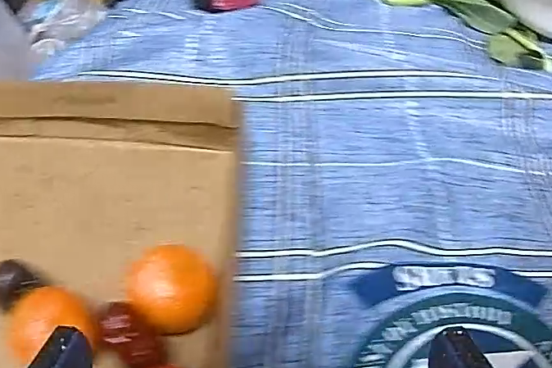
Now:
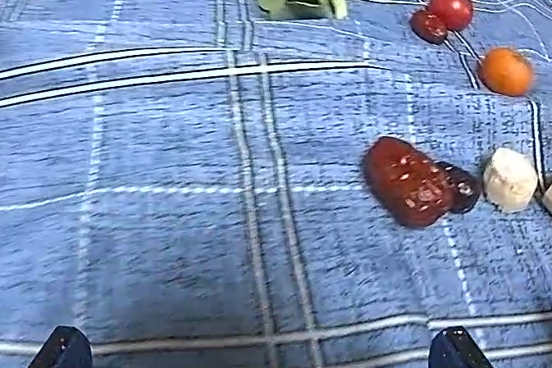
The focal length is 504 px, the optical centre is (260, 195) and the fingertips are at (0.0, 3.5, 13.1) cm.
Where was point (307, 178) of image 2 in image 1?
out of view
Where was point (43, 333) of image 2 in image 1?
[428, 238]
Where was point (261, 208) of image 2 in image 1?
[537, 182]
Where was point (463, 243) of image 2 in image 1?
out of view
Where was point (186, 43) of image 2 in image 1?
[468, 73]
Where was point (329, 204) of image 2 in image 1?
out of view
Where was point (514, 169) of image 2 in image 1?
out of view
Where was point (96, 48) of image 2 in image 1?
[406, 67]
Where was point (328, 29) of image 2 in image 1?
[547, 77]
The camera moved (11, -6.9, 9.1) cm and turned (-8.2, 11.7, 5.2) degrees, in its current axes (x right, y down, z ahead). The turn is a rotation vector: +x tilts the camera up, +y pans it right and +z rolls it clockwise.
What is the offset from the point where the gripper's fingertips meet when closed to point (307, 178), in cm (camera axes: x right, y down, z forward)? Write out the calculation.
Match in image 1: out of view, so can't triangulate
Estimated depth ≈ 22.5 cm
Right of the camera = (x - centre x) · depth / focal length = (307 - 260) · 22.5 / 504 = 2.1 cm
Down from the camera = (y - centre y) · depth / focal length = (178 - 195) · 22.5 / 504 = -0.8 cm
Offset = (right, down, depth) - fingertips = (2.1, -0.8, 22.5) - (0.0, 3.5, 13.1) = (2.1, -4.3, 9.4) cm
Between the fingers? no
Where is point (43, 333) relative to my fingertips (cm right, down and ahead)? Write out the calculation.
Match in image 1: (428, 238)
Lens distortion: too large to triangulate
Estimated depth ≈ 16.7 cm
Right of the camera ≈ -7.9 cm
Down from the camera ≈ 5.0 cm
Offset = (right, down, depth) - fingertips = (-7.9, 5.0, 16.7) - (0.0, 3.5, 13.1) = (-7.9, 1.5, 3.6) cm
Between the fingers? no
